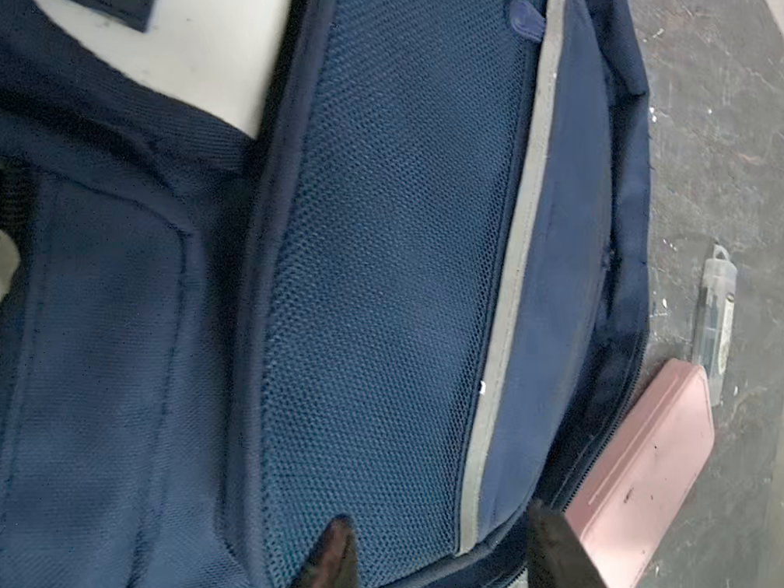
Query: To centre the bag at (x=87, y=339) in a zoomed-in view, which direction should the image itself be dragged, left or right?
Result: Right.
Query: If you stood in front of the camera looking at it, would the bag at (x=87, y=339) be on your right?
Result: Yes.
